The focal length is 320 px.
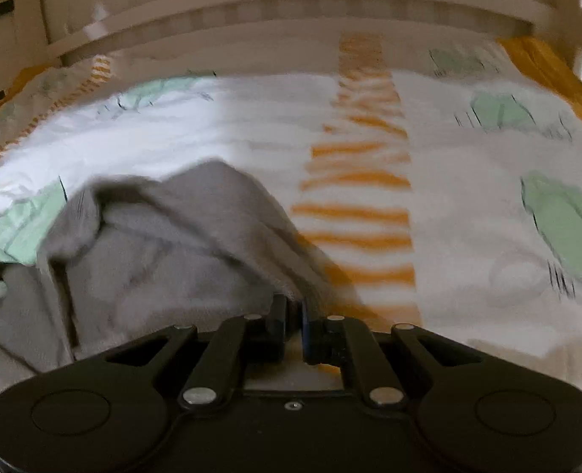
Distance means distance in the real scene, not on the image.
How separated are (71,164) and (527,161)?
0.591 metres

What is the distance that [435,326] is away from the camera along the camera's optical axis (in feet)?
0.506

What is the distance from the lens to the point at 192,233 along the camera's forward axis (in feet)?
0.602

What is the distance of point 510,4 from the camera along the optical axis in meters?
0.479

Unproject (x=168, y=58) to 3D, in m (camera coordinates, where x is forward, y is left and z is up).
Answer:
(0.732, 0.345, 0.494)

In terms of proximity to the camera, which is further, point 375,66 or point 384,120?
point 375,66

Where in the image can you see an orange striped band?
(358,189)

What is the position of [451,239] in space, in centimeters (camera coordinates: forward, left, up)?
(19.9, -11.1, -0.3)

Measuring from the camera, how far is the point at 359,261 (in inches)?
7.91

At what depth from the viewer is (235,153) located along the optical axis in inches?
12.69

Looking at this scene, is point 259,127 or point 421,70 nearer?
point 259,127

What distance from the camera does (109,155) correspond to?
37.4 cm

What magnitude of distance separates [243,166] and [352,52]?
441 mm

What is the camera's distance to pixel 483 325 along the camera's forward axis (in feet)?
0.479

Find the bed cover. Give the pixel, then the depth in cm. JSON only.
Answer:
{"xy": [460, 189], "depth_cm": 23.3}

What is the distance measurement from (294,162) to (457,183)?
0.150 meters

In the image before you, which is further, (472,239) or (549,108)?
(549,108)

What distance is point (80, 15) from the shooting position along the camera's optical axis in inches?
29.58

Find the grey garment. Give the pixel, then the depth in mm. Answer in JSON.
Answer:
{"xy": [172, 249], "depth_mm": 186}

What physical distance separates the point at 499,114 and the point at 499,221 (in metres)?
0.245
